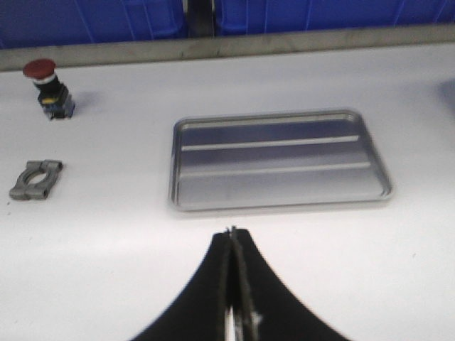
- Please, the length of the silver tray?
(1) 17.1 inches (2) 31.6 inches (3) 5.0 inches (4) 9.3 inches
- 4
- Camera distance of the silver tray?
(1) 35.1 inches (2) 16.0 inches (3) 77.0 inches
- 2
